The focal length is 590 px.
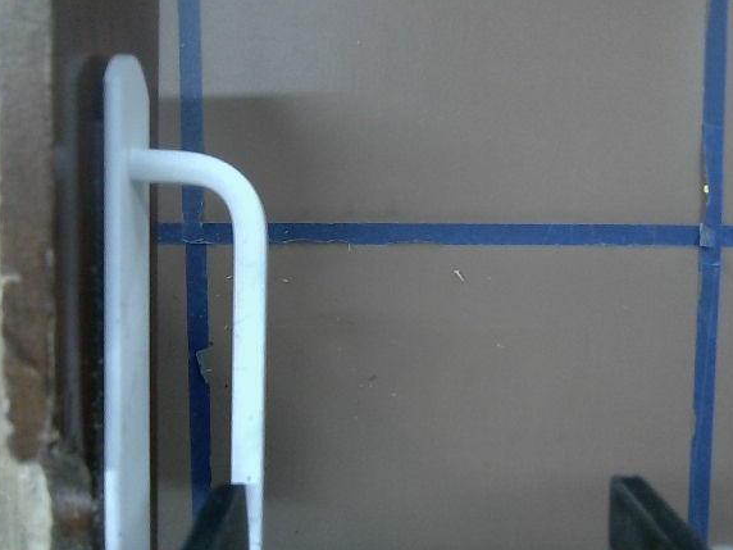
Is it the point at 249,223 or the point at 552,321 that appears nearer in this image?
the point at 249,223

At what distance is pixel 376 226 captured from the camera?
0.273 meters

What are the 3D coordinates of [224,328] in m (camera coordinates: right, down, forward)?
(-0.066, 0.025, 0.279)

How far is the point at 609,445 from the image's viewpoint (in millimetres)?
279

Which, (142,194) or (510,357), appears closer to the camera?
(142,194)

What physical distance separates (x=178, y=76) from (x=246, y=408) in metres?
0.163

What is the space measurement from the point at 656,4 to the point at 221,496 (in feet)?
0.883

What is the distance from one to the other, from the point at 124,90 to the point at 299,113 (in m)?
0.111

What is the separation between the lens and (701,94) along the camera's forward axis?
10.41 inches

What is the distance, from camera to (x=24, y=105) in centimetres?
14.7

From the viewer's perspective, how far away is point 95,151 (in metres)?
0.163

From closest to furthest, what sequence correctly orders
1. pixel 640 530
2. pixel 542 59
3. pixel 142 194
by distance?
pixel 640 530 → pixel 142 194 → pixel 542 59

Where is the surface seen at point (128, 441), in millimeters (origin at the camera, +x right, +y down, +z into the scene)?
(-67, 47, 169)

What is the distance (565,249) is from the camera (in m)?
0.272

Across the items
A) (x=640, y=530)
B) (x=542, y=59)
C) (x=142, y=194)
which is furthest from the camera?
(x=542, y=59)

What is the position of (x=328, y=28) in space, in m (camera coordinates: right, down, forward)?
(-0.017, -0.111, 0.267)

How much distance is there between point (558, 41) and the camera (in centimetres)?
26.4

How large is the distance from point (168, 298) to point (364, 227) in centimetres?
9.7

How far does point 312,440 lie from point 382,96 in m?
0.163

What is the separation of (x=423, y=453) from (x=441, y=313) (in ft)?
0.221

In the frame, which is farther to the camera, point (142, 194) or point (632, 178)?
point (632, 178)

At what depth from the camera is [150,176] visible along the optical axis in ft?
0.560

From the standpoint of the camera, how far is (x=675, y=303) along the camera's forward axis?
0.272 meters
